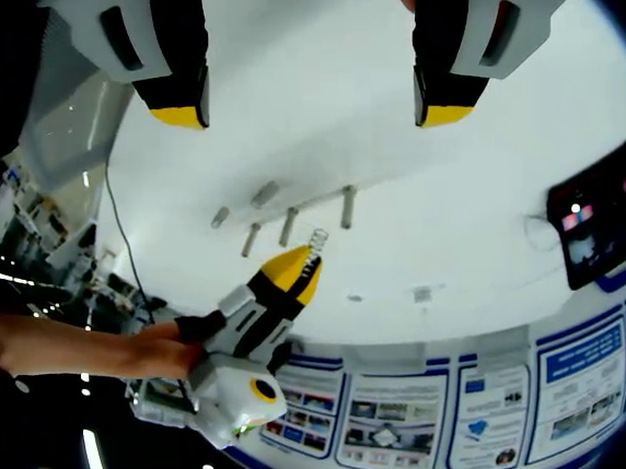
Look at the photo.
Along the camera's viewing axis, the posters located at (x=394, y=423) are 141.6 centimetres out.
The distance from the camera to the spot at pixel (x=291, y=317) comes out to 22.0 centimetres.
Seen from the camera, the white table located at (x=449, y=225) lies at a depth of 28.7 centimetres.
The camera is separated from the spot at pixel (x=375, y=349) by 99.2 centimetres.
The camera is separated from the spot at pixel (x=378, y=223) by 31.6 centimetres.
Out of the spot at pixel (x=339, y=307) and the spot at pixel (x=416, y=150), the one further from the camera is the spot at pixel (x=339, y=307).
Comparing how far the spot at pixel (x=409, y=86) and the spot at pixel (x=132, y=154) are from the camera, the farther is the spot at pixel (x=132, y=154).
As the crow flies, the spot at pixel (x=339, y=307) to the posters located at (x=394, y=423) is 175.7 centimetres.
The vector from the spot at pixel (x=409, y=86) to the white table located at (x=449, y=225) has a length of 20.3 centimetres.
